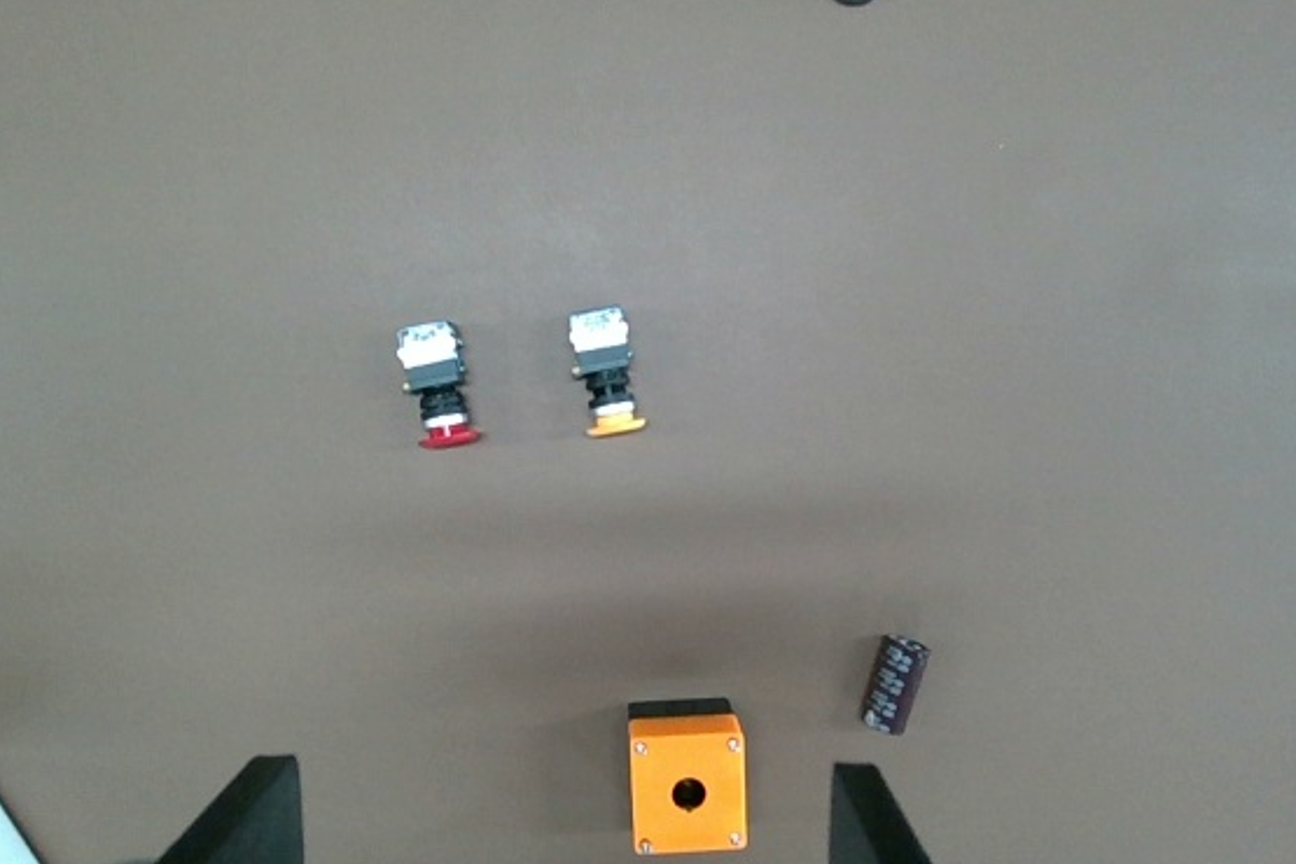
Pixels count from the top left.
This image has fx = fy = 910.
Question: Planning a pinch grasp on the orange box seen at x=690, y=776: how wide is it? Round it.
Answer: 7 cm.

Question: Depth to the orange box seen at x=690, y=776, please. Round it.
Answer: 57 cm.

